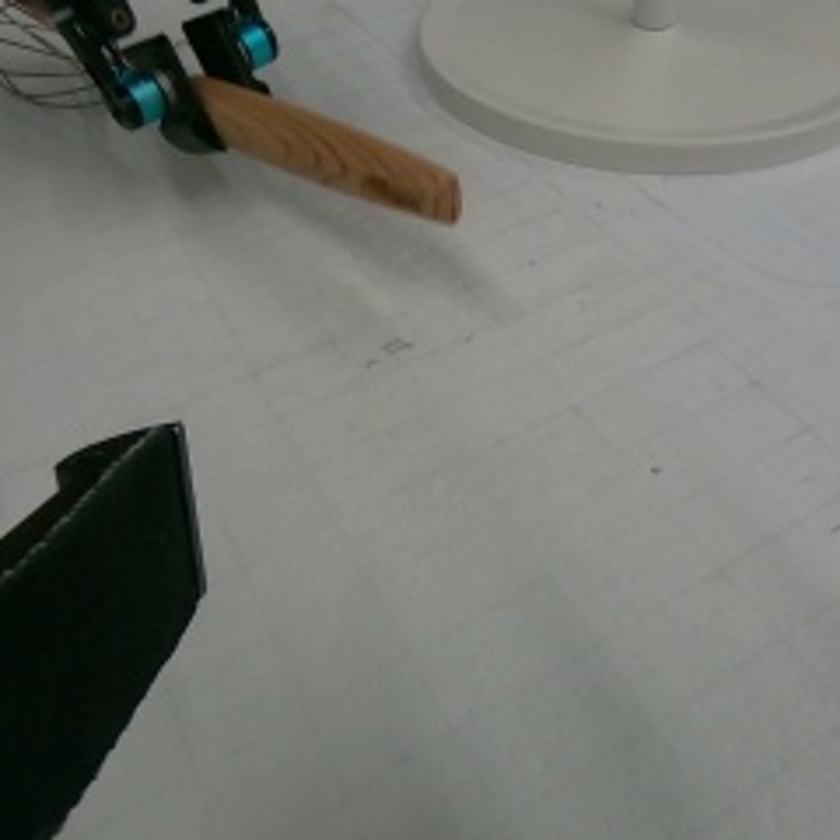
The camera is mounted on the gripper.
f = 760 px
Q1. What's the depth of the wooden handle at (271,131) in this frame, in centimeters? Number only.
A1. 23.7

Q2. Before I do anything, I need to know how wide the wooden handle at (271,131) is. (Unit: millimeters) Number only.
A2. 16

